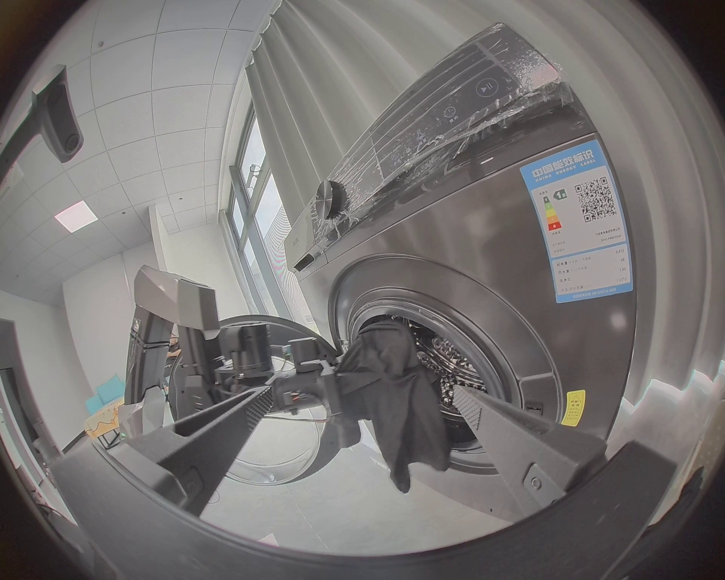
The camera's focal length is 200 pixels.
From the lens, the spot at (439,179) is about 6.1 inches away.
In this image, the depth of the spot at (240,151) is roughly 80.5 inches.
Between the spot at (532,330) and the spot at (352,137), the lens is nearest to the spot at (532,330).
